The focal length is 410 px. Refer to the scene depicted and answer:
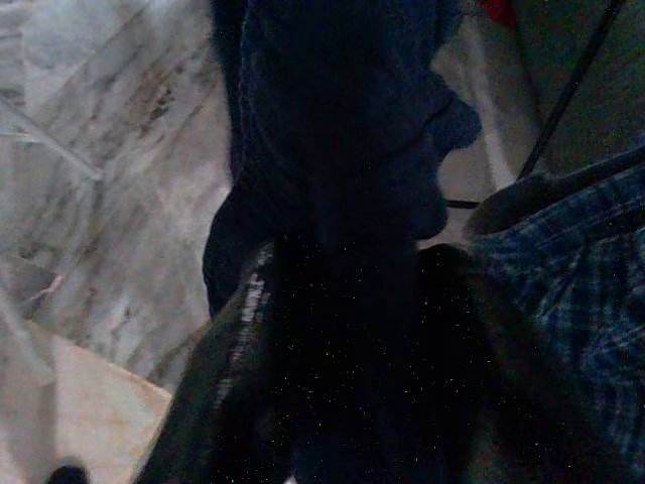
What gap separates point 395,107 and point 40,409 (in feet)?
2.863

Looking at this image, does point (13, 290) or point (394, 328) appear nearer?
point (394, 328)

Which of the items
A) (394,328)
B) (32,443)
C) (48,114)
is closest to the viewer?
(394,328)

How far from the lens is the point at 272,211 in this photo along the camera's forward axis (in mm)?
91

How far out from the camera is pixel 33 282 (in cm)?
78.9

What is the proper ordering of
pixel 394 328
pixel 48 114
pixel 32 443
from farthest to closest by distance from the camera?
1. pixel 48 114
2. pixel 32 443
3. pixel 394 328

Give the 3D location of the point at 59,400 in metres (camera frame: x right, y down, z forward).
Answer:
(-0.462, 0.286, 0.712)

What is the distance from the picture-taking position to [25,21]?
1033mm

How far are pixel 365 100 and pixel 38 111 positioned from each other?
1.126 metres

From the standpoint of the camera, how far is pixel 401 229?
0.073 metres

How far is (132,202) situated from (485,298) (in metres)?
0.917

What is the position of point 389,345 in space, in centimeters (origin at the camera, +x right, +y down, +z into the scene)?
(1.2, 1.9, 7.2)

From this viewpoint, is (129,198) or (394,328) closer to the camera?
(394,328)

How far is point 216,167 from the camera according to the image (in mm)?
920

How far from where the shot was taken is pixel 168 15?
43.02 inches

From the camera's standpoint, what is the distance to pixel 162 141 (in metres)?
0.934

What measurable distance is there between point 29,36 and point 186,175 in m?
0.573

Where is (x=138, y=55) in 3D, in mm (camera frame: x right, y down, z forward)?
(-468, -460, 1027)

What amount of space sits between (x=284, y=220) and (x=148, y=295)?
2.594ft

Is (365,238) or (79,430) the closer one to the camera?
(365,238)

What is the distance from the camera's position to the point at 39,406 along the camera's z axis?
0.706 meters

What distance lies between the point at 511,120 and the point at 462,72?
18.8cm

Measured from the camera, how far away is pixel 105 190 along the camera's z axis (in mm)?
876
